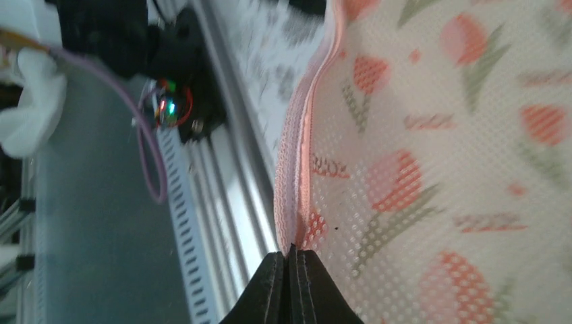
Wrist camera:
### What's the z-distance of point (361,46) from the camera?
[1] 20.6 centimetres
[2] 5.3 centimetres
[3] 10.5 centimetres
1

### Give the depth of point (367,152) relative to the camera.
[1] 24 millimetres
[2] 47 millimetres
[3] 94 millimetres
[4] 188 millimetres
4

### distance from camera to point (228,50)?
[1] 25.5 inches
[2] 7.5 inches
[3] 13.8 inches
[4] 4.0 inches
3

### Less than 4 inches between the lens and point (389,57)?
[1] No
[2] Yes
1

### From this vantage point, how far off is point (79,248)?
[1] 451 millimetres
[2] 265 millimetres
1

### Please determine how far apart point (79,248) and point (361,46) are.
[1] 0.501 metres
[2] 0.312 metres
1

